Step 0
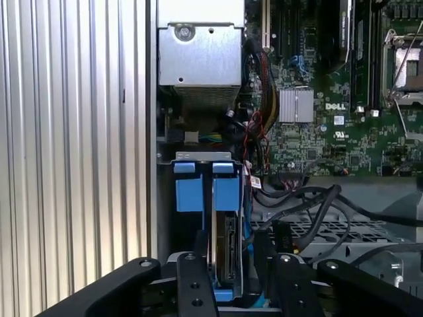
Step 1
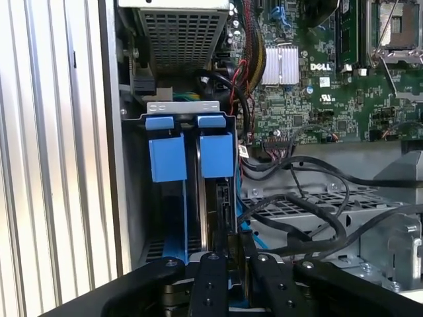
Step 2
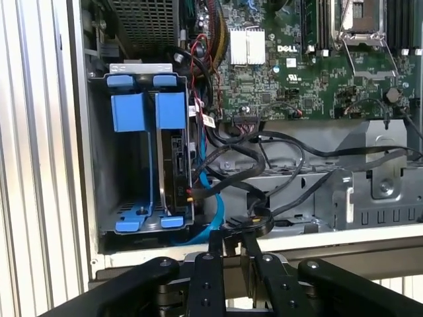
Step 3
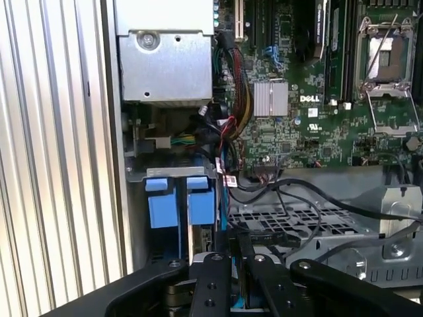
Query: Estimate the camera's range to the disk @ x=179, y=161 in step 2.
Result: 199 mm
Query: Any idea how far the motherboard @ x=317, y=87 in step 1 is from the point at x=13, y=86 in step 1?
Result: 342 mm
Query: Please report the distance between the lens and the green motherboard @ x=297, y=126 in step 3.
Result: 343 mm
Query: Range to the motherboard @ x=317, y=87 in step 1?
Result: 312 mm
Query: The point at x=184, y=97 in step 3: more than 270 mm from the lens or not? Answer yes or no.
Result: no
